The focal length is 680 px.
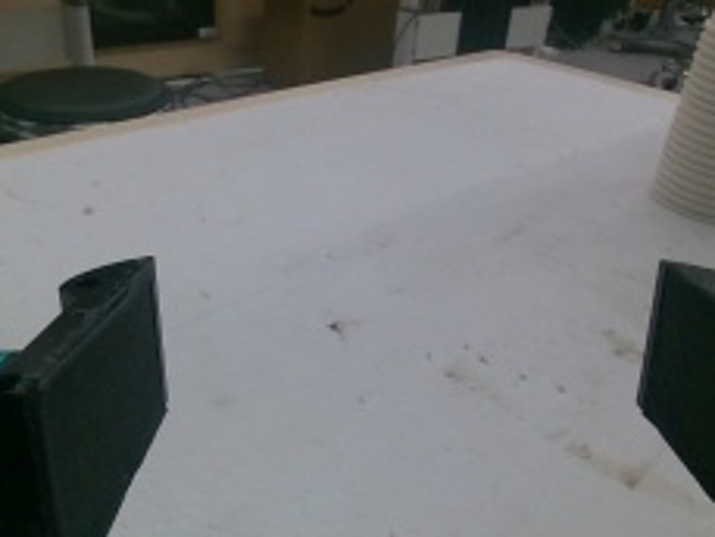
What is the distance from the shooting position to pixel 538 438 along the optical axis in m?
0.23

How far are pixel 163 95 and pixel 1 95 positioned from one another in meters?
0.27

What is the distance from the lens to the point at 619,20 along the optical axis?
3.54m

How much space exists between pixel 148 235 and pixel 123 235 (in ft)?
0.04

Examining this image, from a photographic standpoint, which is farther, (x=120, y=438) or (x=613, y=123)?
(x=613, y=123)

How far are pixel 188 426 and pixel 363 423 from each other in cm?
5.7

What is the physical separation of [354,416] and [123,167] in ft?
0.80

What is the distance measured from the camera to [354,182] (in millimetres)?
403

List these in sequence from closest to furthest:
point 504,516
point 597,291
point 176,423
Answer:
point 504,516 < point 176,423 < point 597,291

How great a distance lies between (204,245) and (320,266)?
0.188 feet

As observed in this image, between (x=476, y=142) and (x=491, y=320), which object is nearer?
(x=491, y=320)

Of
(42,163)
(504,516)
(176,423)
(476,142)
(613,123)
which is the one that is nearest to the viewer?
(504,516)

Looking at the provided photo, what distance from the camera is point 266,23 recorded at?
2.67 metres

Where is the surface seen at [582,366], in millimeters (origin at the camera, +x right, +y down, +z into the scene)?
(87, 38, 263)

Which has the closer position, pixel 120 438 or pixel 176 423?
pixel 120 438

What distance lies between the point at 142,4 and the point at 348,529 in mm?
2699

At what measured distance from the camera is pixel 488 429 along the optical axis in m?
0.23

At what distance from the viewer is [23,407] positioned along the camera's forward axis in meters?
0.06

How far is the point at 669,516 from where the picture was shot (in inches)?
7.90

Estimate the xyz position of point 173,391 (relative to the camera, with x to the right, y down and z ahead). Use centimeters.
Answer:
(-6.3, 4.3, 23.1)

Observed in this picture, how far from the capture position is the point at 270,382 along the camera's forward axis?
0.785 feet

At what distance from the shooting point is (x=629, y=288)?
12.61 inches

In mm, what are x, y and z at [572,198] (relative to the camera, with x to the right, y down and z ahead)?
(129, -42, 410)
